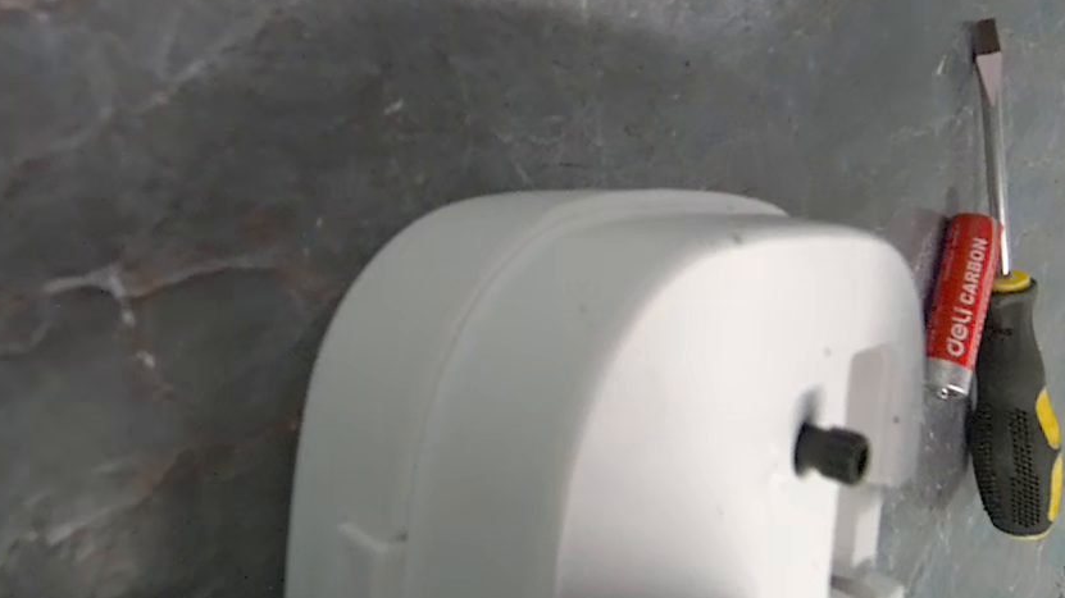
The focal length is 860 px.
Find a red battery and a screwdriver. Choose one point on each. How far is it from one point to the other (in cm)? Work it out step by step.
Red battery: pixel (972, 245), depth: about 24.1 cm
Screwdriver: pixel (1014, 432), depth: about 27.1 cm
Gap across the image: about 6.3 cm
Depth gap = 27.1 - 24.1 = 3.0 cm
Distance = sqrt(gap across the image^2 + depth gap^2) = sqrt(6.3^2 + 3.0^2) = 7.0 cm
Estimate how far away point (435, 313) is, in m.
0.091
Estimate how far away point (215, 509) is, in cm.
9.1
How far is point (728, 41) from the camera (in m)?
0.153
